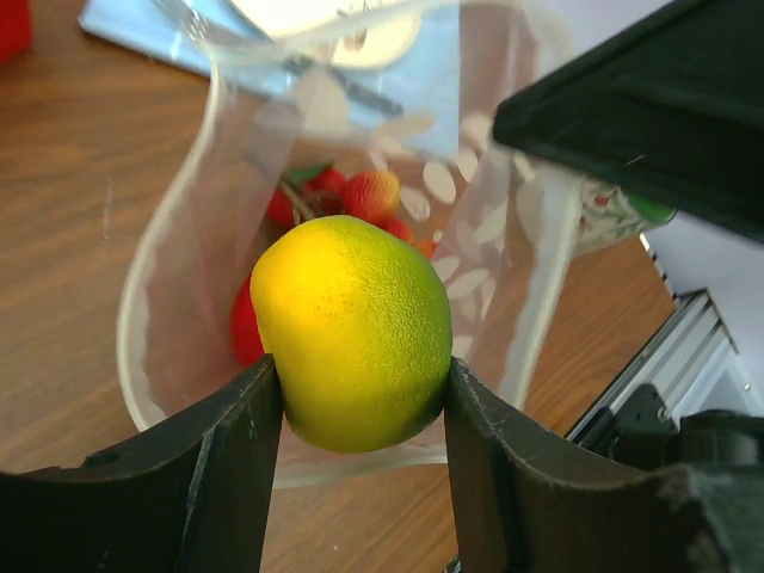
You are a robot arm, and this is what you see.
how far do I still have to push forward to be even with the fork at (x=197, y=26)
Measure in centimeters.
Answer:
approximately 29.8 centimeters
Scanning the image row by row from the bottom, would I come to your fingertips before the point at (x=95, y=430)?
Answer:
no
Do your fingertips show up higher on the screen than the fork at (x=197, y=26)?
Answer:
no
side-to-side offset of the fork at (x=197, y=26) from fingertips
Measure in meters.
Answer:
left 0.134 meters
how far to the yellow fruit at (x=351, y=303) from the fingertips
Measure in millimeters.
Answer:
approximately 35 millimeters
